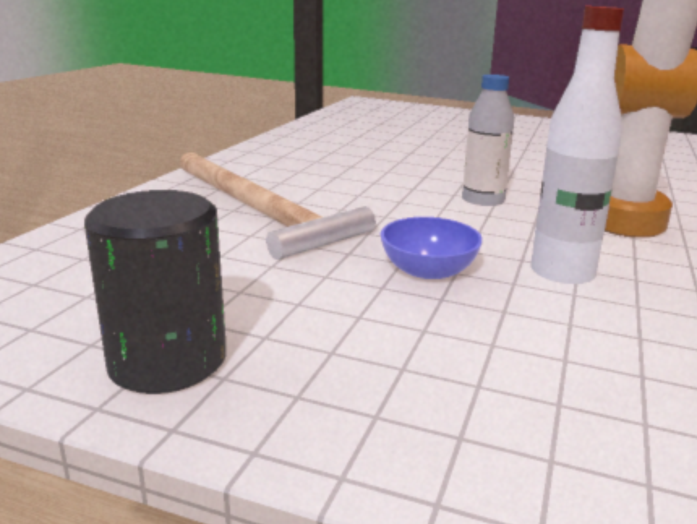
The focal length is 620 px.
the bottle at (581, 158) depth from viewpoint: 49 cm
nearest pick (the can at (158, 289), the point at (551, 273)): the can at (158, 289)
the point at (590, 23) camera distance: 46 cm
